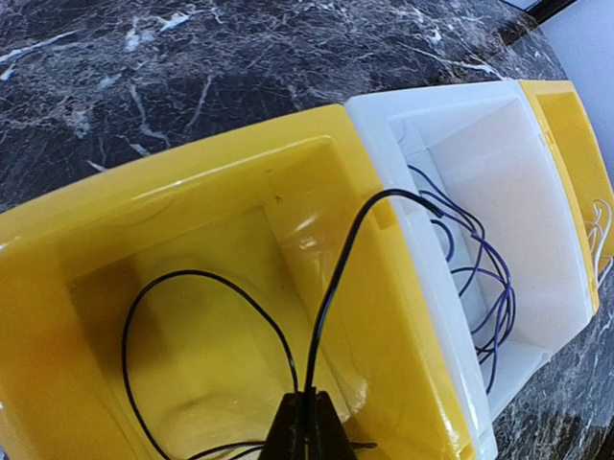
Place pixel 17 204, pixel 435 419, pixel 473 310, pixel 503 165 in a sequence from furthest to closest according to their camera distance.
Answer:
pixel 473 310 → pixel 503 165 → pixel 17 204 → pixel 435 419

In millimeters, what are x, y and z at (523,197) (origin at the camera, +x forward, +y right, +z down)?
(149, 122, -18)

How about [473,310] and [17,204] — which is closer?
[17,204]

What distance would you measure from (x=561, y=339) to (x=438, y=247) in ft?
0.456

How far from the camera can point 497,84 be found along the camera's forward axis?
0.125m

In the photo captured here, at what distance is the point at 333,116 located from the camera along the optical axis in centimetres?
8.7

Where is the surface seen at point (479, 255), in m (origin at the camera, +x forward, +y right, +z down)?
(0.178, 0.108, 0.014)

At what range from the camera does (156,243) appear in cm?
13.5

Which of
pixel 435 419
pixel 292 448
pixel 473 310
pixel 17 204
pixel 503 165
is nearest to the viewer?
pixel 292 448

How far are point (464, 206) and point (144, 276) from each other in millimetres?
184

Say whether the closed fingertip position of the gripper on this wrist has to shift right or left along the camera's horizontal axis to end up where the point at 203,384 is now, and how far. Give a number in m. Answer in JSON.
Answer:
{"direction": "left", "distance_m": 0.045}

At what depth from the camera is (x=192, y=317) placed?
0.445 feet

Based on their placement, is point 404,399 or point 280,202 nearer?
point 404,399

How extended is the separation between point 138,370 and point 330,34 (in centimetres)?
22.6

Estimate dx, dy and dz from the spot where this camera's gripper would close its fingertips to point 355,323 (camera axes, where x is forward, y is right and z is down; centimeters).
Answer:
(2.2, 1.8, -2.1)

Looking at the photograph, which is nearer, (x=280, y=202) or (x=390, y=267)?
(x=390, y=267)

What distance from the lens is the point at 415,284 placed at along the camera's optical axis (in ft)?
0.289

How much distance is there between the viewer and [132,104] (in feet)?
0.468

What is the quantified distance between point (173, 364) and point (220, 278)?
4.4cm

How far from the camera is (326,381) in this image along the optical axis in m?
0.152

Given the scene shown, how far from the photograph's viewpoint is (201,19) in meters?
0.164

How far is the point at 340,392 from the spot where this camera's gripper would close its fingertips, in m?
0.069

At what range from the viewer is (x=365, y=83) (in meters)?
0.197

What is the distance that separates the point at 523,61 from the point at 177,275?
1.449 feet

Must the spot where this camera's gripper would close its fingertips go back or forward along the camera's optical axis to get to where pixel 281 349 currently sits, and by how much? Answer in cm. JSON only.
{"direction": "forward", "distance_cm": 5.5}

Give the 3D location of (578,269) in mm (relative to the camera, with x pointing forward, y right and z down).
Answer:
(132, 150, 21)

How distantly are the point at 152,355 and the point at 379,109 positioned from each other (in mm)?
130
